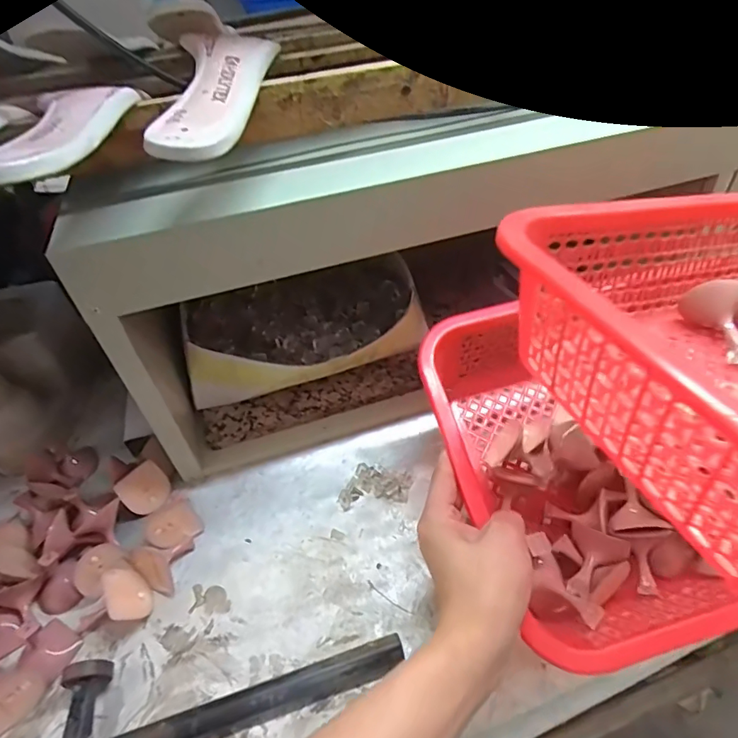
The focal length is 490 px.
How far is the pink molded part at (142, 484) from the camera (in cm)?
50.4
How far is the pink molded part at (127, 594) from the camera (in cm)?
43.3
